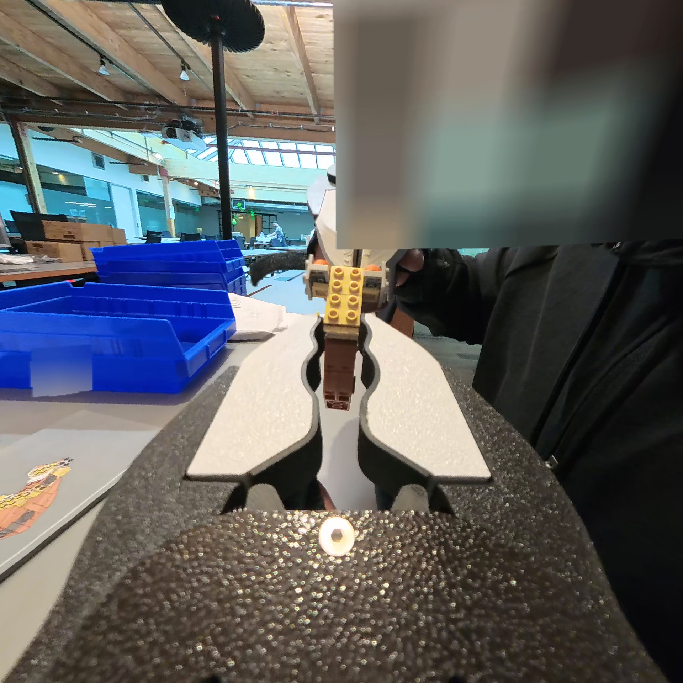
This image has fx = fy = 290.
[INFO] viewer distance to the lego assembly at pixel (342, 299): 13.3 centimetres
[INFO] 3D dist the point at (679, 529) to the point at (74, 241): 306.5 centimetres
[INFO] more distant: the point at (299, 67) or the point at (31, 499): the point at (299, 67)
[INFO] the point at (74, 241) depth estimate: 214.5 centimetres
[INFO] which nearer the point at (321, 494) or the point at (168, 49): the point at (321, 494)
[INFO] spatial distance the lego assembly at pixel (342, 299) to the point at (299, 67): 519.4 centimetres
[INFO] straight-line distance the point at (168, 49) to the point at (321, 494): 595.6 centimetres
